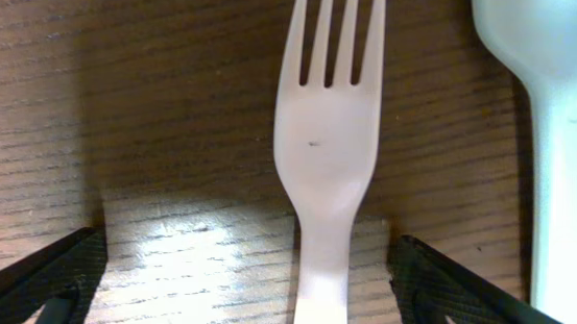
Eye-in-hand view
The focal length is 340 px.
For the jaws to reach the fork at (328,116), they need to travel 0.8 in to the right, 1.6 in up and 0.3 in forward.
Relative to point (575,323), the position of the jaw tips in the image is higher.
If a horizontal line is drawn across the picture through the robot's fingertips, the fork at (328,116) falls above it.
